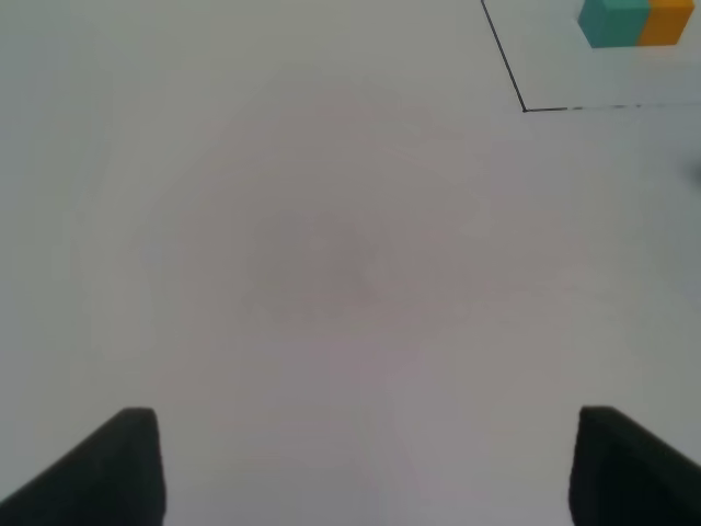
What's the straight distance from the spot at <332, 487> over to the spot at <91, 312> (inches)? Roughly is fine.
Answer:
7 in
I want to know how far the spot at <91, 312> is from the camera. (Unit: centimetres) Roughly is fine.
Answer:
39 cm
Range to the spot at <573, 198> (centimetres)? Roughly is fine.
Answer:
45 cm
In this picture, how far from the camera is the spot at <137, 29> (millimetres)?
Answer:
545 mm
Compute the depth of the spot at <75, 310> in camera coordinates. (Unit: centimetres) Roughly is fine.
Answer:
39 cm
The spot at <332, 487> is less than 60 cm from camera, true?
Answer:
yes
